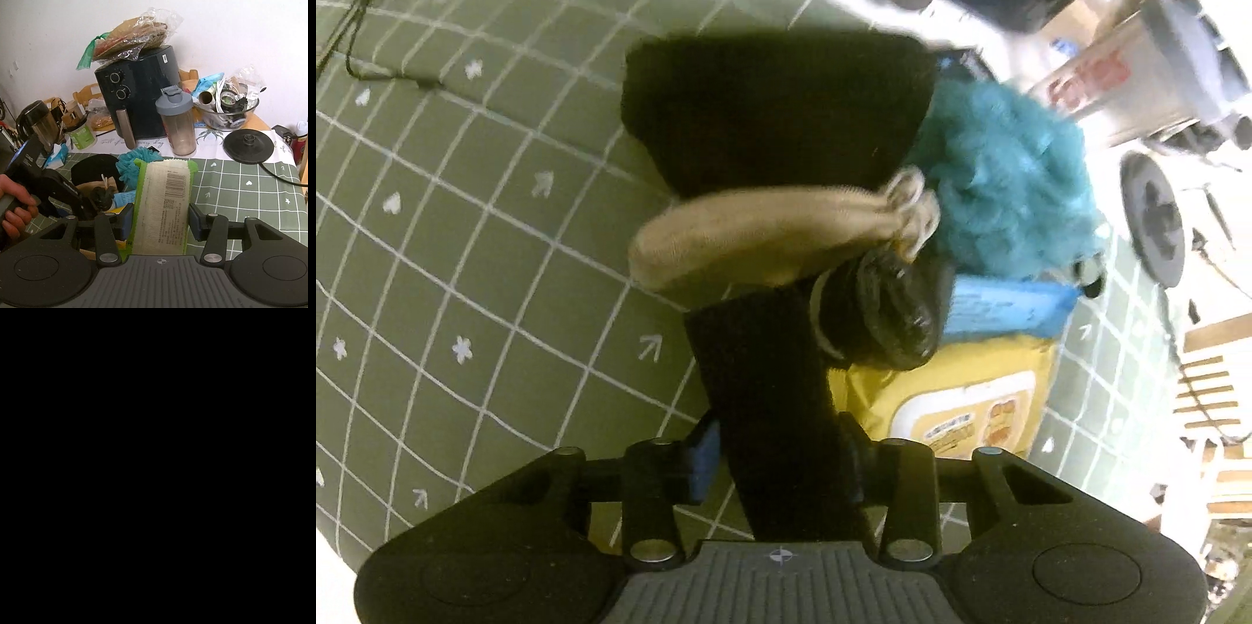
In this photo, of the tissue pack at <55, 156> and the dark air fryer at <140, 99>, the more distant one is the tissue pack.
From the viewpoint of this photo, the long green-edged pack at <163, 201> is 13.4cm away.
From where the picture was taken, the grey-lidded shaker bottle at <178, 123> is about 40.2cm away.
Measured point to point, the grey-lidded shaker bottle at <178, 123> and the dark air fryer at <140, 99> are 14.9cm apart.
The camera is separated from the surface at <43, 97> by 121.8cm.
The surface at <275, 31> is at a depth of 42.5cm.
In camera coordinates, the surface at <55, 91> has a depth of 112.0cm.
